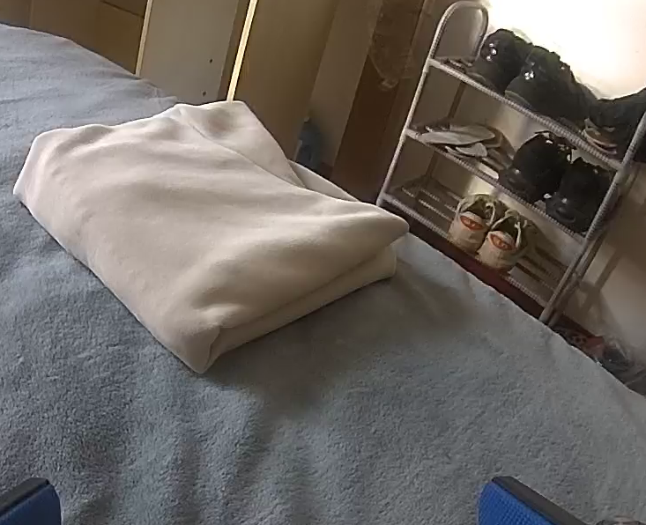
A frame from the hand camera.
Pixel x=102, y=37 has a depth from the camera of 5.5 feet.
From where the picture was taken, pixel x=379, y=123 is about 5.0 feet away.
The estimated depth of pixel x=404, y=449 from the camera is 1.3 feet.
